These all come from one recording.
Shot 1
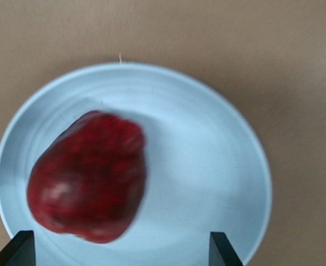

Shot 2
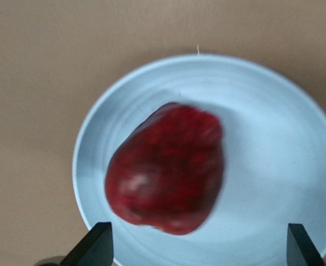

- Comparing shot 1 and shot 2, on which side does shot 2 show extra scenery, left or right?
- Left
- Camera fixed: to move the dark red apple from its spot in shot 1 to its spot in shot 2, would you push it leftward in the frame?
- No
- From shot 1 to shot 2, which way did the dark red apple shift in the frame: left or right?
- Right
